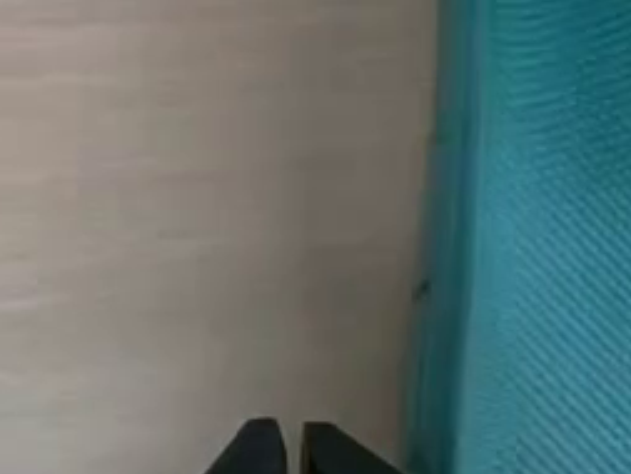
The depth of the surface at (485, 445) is 4.7 in.
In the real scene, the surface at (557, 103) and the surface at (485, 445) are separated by 2.1 in, point to point.
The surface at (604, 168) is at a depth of 5.1 in.
